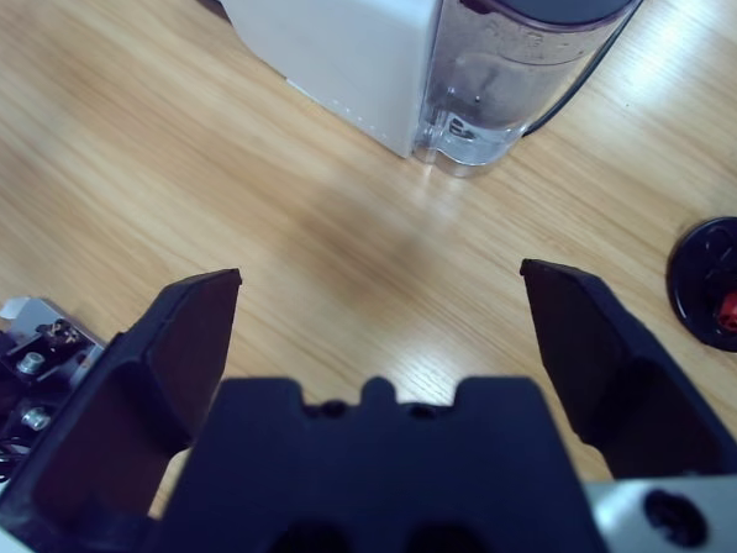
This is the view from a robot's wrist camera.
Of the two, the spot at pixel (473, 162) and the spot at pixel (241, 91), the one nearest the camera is the spot at pixel (473, 162).
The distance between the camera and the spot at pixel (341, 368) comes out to 297 millimeters.
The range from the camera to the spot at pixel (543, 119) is 310 millimeters.
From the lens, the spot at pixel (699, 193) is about 302 millimeters away.
